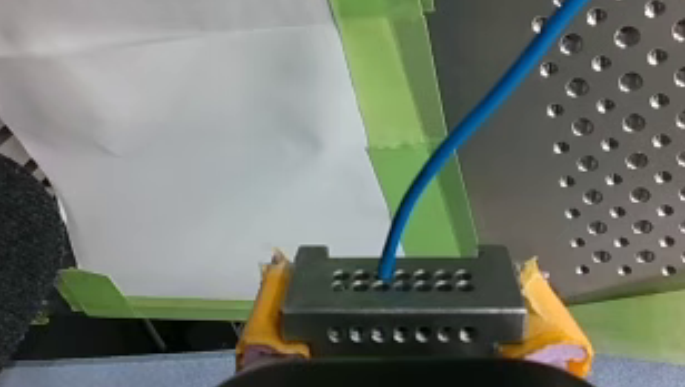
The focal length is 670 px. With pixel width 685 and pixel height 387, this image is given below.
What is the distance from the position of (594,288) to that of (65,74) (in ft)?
1.017

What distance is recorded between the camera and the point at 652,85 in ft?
0.846

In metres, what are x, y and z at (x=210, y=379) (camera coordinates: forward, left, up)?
(0.475, 0.092, -0.129)

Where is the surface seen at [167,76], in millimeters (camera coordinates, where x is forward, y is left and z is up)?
(347, 88, 59)

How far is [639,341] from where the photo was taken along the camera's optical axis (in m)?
0.353

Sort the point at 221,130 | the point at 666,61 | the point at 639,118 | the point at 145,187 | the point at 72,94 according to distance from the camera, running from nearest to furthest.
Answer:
the point at 666,61
the point at 639,118
the point at 221,130
the point at 72,94
the point at 145,187

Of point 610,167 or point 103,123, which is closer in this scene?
point 610,167

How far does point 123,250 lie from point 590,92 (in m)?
0.333

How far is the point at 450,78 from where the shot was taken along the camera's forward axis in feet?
0.937

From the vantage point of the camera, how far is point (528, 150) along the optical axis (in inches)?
11.73

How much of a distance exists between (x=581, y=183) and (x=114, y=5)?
0.235m

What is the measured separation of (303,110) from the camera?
0.325m

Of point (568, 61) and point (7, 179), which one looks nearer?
point (568, 61)

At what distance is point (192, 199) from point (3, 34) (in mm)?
134

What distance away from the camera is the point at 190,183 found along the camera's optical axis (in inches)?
15.68

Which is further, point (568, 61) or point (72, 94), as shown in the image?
point (72, 94)

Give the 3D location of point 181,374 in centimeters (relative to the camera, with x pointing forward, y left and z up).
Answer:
(48.1, 11.3, -12.7)

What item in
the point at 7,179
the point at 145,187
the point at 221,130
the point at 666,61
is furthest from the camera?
the point at 7,179

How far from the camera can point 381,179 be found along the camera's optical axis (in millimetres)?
339

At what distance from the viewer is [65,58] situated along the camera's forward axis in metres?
0.374

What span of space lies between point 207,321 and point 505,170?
0.938 feet

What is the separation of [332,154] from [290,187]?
41 millimetres

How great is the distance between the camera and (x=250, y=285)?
450mm
